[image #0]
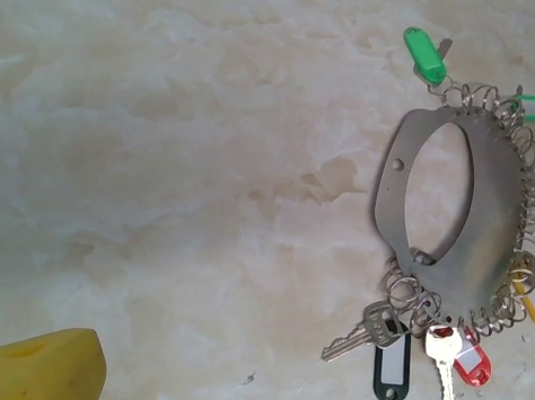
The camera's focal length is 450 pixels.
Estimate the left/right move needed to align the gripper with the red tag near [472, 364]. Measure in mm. Right: 96 mm.
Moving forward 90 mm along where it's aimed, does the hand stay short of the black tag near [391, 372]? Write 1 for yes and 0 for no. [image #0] 1
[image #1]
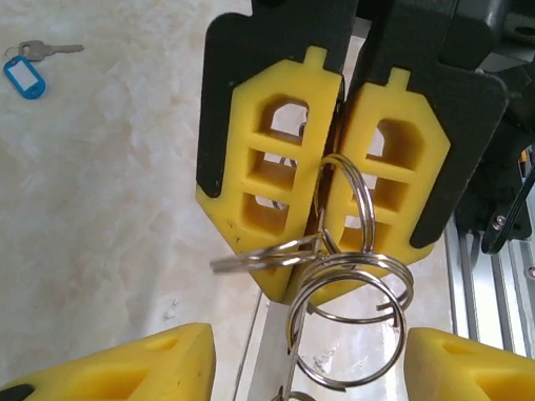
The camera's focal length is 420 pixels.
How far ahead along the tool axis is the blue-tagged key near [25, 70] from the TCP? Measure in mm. ~297 mm.
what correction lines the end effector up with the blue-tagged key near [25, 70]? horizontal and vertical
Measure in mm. Left: 249 mm / up: 13 mm.
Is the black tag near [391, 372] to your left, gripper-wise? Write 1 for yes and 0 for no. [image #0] 0
